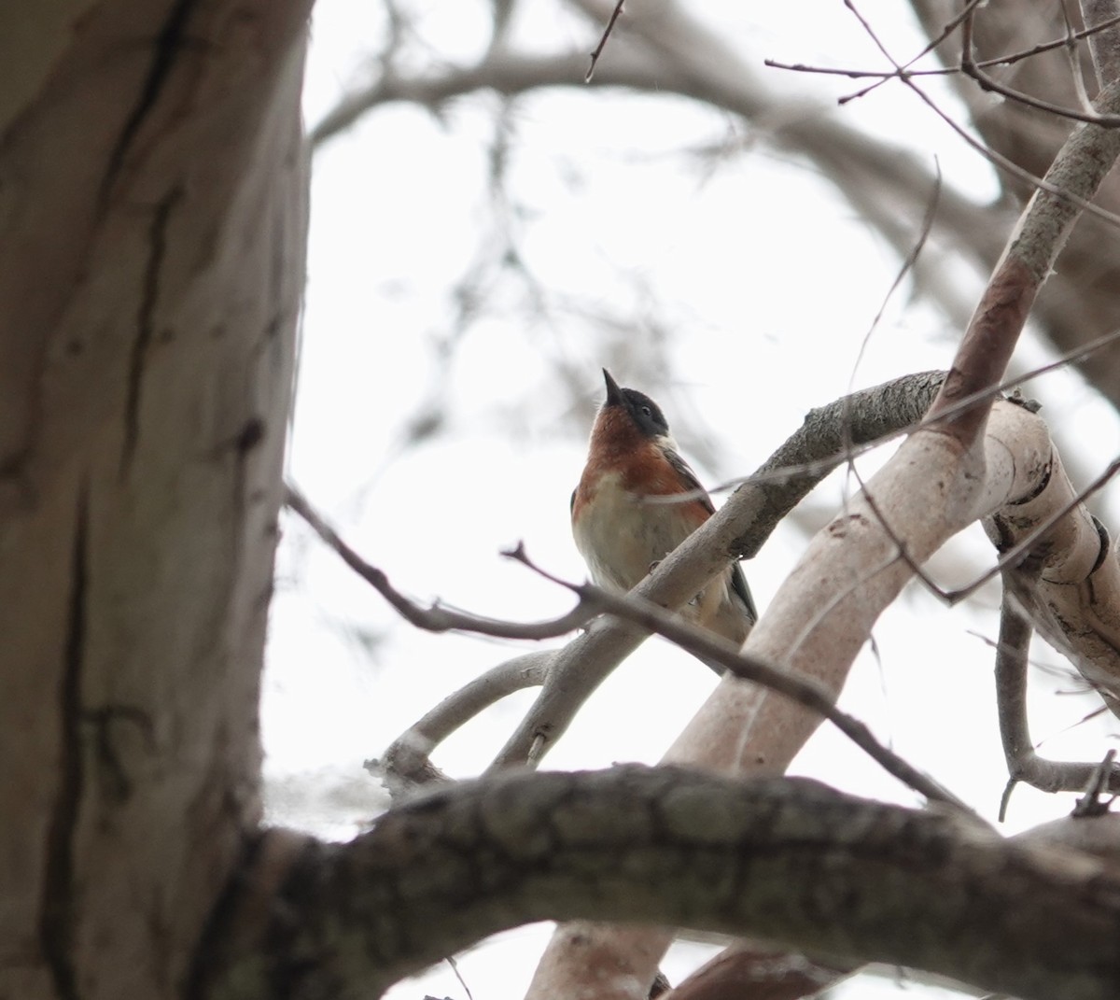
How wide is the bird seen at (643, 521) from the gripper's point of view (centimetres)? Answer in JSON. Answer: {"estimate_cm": 4.9}
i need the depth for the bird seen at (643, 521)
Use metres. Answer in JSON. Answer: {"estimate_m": 0.686}
